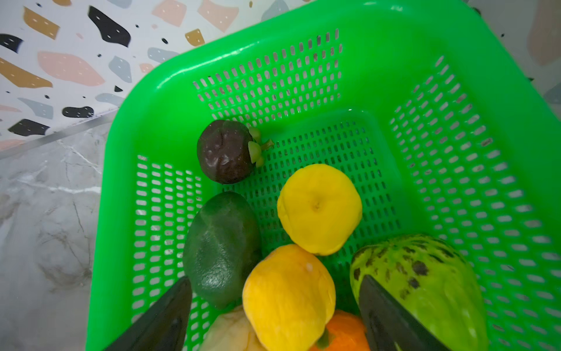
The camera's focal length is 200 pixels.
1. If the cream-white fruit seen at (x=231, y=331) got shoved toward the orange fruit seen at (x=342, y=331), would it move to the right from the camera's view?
yes
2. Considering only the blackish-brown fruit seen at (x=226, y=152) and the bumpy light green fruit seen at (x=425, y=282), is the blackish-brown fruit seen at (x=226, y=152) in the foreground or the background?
the background
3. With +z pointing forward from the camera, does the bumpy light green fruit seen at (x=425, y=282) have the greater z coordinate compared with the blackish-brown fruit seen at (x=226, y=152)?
no
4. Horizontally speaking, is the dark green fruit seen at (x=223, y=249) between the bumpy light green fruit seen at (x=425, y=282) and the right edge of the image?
no
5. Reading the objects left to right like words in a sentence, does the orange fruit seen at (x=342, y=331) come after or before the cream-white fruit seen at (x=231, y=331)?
after
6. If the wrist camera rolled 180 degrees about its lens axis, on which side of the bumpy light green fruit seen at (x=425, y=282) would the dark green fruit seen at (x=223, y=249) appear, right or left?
right
